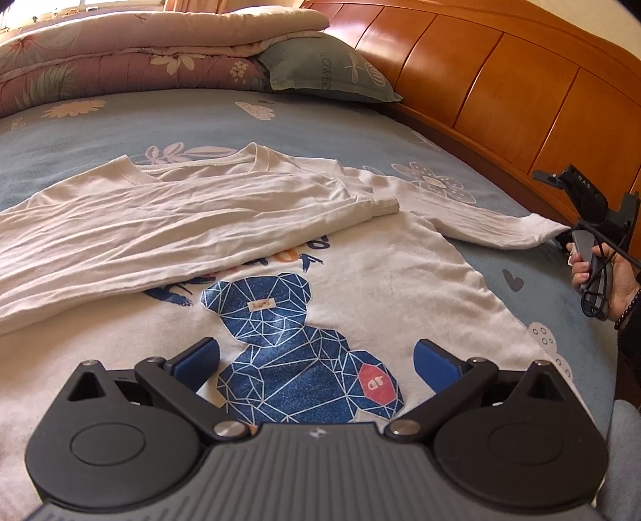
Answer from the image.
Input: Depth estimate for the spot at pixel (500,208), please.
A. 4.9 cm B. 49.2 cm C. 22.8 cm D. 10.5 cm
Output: B.
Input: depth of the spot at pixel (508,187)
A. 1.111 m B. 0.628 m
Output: B.
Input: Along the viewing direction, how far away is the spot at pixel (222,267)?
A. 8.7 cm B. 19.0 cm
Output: B.
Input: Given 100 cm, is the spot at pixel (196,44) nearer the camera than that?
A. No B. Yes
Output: B.
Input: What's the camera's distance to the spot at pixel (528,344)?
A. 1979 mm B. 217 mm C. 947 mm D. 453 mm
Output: B.
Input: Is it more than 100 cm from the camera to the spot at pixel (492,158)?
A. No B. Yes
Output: A.
